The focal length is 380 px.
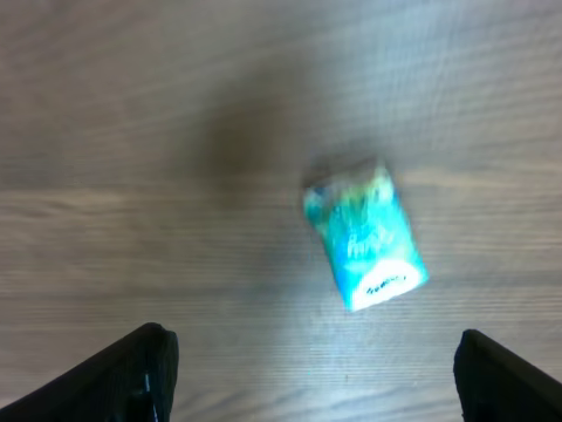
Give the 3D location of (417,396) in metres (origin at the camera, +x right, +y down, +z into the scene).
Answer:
(0.103, 0.140, 0.277)

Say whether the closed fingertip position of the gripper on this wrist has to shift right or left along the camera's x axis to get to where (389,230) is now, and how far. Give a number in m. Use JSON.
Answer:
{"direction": "right", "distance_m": 0.052}

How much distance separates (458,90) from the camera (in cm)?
20.8

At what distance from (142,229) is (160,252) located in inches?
0.76

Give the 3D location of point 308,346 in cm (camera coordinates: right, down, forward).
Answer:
(2.0, 9.7, 27.1)

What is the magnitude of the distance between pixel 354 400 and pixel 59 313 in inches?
8.82

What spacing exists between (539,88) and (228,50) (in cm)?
17.6

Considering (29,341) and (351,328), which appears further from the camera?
(29,341)

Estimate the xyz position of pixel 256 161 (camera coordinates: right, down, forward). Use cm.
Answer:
(-1.4, -3.0, 23.2)

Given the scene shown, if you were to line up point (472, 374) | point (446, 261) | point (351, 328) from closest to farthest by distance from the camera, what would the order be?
point (472, 374), point (446, 261), point (351, 328)

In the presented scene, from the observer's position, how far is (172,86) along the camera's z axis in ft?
0.73

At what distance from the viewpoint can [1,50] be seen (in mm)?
227

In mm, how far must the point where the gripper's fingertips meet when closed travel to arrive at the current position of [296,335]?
182

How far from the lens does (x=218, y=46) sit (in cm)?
21.4

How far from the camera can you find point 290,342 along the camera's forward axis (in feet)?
0.89

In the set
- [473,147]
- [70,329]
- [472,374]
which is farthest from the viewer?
[70,329]

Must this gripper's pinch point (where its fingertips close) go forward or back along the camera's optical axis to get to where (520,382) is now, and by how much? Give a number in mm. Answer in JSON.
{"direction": "back", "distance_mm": 31}

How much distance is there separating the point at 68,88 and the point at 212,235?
119 mm

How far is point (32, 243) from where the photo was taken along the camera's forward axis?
26.5 cm

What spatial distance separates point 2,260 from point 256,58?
0.719 ft

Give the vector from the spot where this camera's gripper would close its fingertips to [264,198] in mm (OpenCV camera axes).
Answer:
(-17, -42, 144)

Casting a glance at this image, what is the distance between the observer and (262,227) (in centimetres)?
24.5

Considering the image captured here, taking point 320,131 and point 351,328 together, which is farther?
point 351,328

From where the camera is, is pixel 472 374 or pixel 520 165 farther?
pixel 520 165

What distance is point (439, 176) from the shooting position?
0.22m

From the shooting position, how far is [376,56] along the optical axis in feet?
0.68
